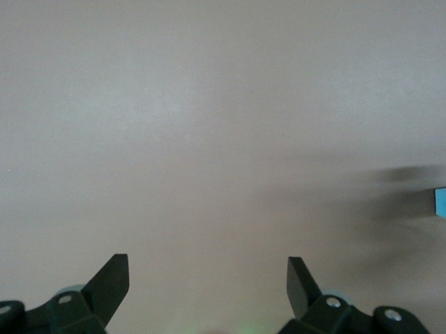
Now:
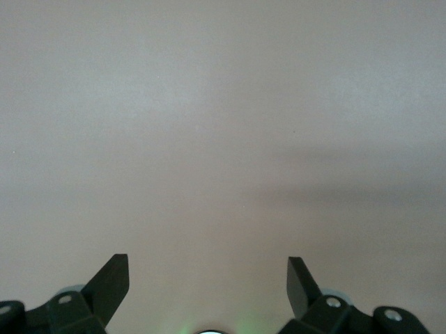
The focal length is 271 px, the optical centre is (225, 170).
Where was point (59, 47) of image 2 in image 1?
[49, 66]
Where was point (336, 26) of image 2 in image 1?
[316, 29]
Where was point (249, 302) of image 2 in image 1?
[250, 307]
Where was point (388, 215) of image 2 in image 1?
[382, 212]
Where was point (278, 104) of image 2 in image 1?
[265, 109]
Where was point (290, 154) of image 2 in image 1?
[281, 156]
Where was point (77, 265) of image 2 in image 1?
[77, 279]
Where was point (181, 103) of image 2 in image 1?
[170, 113]
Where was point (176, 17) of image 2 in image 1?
[160, 30]
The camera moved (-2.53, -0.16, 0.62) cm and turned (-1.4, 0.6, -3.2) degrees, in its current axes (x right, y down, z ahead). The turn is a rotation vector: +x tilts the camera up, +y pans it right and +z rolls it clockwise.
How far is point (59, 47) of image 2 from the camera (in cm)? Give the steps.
In image 1: (49, 66)
Lens distortion: small
Without the rotation = (49, 66) rotated by (1.4, -0.6, 3.2) degrees = (49, 48)
Parallax in x = 49 - 59 = -10 px
Pixels from centre = 49 - 225 = -176 px
Depth = (focal length · move right - pixels from centre · move ahead) / parallax = (271 · (-2.53) - (-176) · 0.62) / (-10) = (-685.63 - (-109.12)) / (-10) = -576.51 / (-10) = 57.7 cm
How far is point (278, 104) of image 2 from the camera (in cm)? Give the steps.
In image 1: (265, 109)
Lens distortion: small
Without the rotation = (265, 109) rotated by (1.4, -0.6, 3.2) degrees = (266, 104)
Parallax in x = 266 - 278 = -12 px
Pixels from centre = 266 - 225 = 41 px
Depth = (focal length · move right - pixels from centre · move ahead) / parallax = (271 · (-2.53) - 41 · 0.62) / (-12) = (-685.63 - 25.42) / (-12) = -711.05 / (-12) = 59.3 cm
